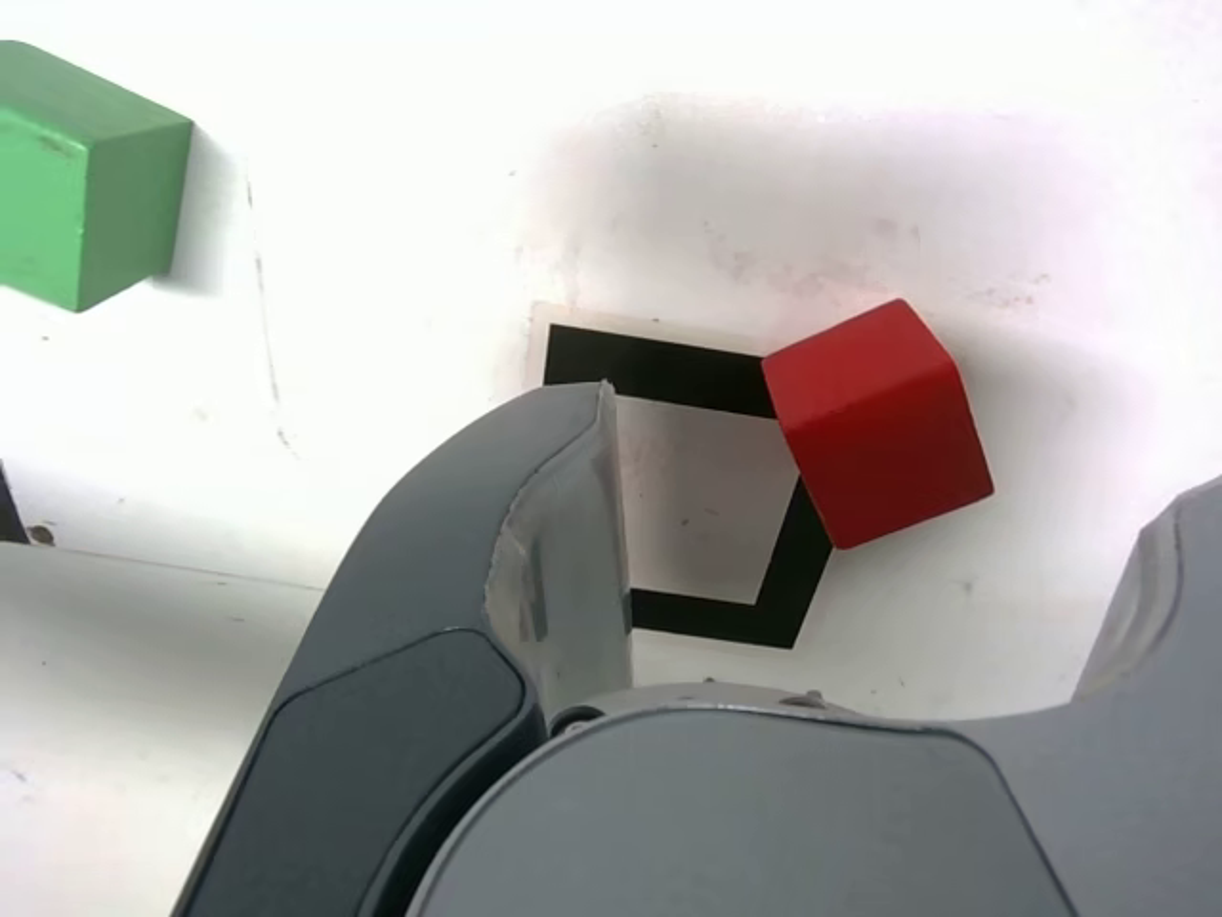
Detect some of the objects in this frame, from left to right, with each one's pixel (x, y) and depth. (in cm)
green block: [92, 170]; 15.0 cm
red cube: [873, 411]; 16.9 cm

